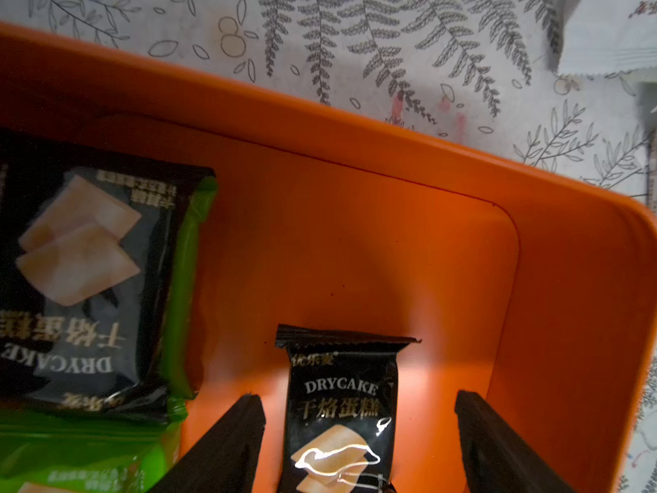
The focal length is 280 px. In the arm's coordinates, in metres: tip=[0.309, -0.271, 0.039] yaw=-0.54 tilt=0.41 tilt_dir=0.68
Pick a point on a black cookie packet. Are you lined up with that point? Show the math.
Black cookie packet: at (340, 426)
Where the gripper would land: (351, 389)
Offset right in the image: about -0.005 m
Offset up in the image: about -0.013 m
Image right, in the arm's axes = (cos(yaw), sin(yaw)) = (cos(-0.54), sin(-0.54)) = (0.858, -0.514)
Image up, in the arm's axes = (-sin(yaw), cos(yaw)) = (0.514, 0.858)
Move = offset right * image right + offset up * image up = -0.005 * (0.858, -0.514) + (-0.013) * (0.514, 0.858) = (-0.011, -0.009) m
Target = tip + move = (0.309, -0.271) + (-0.011, -0.009) = (0.298, -0.280) m
Distance to move = sqrt((-0.011)^2 + (-0.009)^2) = 0.014 m
Lined up (within 0.02 m)? 0.014 < 0.02, so yes
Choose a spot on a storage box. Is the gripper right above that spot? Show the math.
Storage box: at (574, 298)
Where the gripper would land: (351, 389)
Offset right in the image: about 0.073 m
Offset up in the image: about 0.034 m
Image right, in the arm's axes = (cos(yaw), sin(yaw)) = (cos(-0.54), sin(-0.54)) = (0.858, -0.514)
Image up, in the arm's axes = (-sin(yaw), cos(yaw)) = (0.514, 0.858)
Move = offset right * image right + offset up * image up = 0.073 * (0.858, -0.514) + 0.034 * (0.514, 0.858) = (0.080, -0.008) m
Target = tip + move = (0.309, -0.271) + (0.080, -0.008) = (0.389, -0.279) m
Distance to move = sqrt(0.080^2 + (-0.008)^2) = 0.080 m
Lined up (within 0.02 m)? 0.080 >= 0.02, so no
